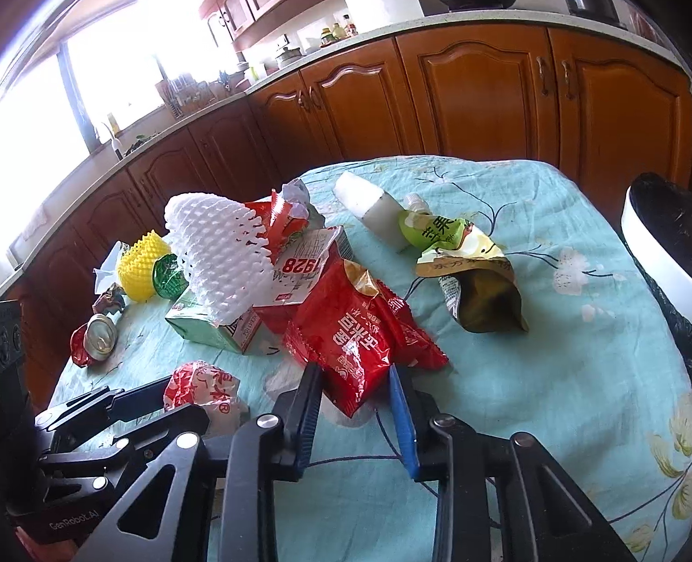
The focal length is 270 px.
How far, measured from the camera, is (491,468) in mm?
57

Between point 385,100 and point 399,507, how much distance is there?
3.312 feet

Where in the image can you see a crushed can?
(96,338)

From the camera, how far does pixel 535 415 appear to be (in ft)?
0.30

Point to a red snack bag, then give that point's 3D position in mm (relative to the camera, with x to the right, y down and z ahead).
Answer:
[356, 341], at (5, 28, 125)

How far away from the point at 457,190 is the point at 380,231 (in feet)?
0.43

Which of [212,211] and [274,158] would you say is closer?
[212,211]

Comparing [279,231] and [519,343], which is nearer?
[519,343]

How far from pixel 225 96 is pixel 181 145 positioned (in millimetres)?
625

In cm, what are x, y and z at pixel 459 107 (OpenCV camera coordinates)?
(33.2, -52.8, 65.1)

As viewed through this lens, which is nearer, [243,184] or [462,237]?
[462,237]

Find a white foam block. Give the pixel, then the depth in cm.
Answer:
(365, 203), 18.9 cm

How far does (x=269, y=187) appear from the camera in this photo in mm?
1450

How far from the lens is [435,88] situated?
64.9 centimetres

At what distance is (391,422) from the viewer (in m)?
0.12

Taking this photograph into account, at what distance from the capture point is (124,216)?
3.016 feet

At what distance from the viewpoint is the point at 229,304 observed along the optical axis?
15.0 cm

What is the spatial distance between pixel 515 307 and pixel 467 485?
0.10 metres

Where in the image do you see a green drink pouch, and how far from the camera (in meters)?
(471, 261), 0.115 meters

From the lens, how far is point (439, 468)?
0.06 m

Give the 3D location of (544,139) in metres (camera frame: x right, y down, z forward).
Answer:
(0.544, -0.407, 0.536)
